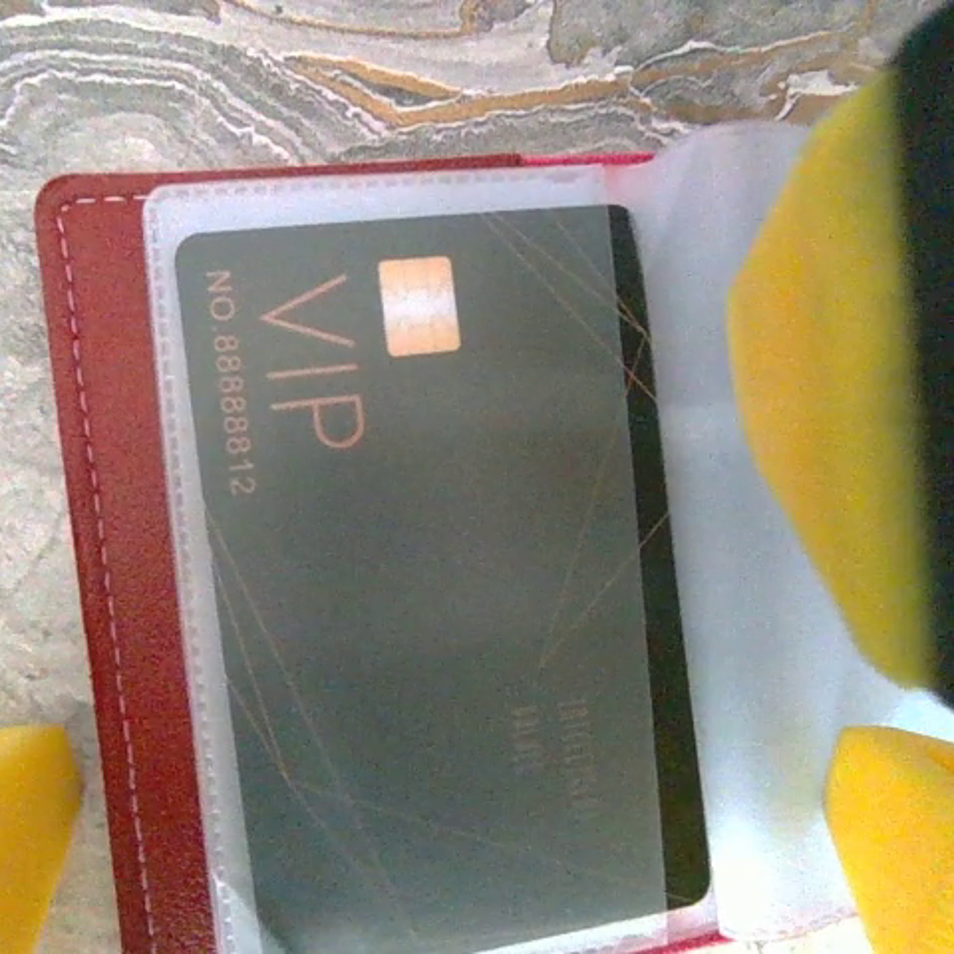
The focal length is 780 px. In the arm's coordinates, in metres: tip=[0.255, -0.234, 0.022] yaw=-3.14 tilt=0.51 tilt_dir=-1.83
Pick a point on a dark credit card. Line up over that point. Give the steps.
Dark credit card: at (430, 577)
Going straight down, the gripper lands at: (449, 771)
Gap right in the picture: about -0.003 m
Gap up in the picture: about 0.024 m
Picture right, in the arm's axes = (cos(yaw), sin(yaw)) = (cos(-3.14), sin(-3.14)) = (-1.000, -0.002)
Picture up, in the arm's axes = (-sin(yaw), cos(yaw)) = (0.002, -1.000)
Move = gap right * picture right + gap up * picture up = -0.003 * (-1.000, -0.002) + 0.024 * (0.002, -1.000) = (0.003, -0.024) m
Goal = tip + move = (0.255, -0.234) + (0.003, -0.024) = (0.258, -0.258) m
Distance to move = sqrt(0.003^2 + (-0.024)^2) = 0.024 m
Lined up already (within 0.02 m)? 0.024 >= 0.02, so no
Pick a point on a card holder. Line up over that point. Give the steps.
Card holder: at (122, 597)
Going straight down, the gripper lands at: (449, 771)
Gap right in the picture: about -0.038 m
Gap up in the picture: about 0.021 m
Picture right, in the arm's axes = (cos(yaw), sin(yaw)) = (cos(-3.14), sin(-3.14)) = (-1.000, -0.002)
Picture up, in the arm's axes = (-sin(yaw), cos(yaw)) = (0.002, -1.000)
Move = gap right * picture right + gap up * picture up = -0.038 * (-1.000, -0.002) + 0.021 * (0.002, -1.000) = (0.038, -0.021) m
Goal = tip + move = (0.255, -0.234) + (0.038, -0.021) = (0.293, -0.255) m
Distance to move = sqrt(0.038^2 + (-0.021)^2) = 0.043 m
Lined up already (within 0.02 m)? 0.043 >= 0.02, so no
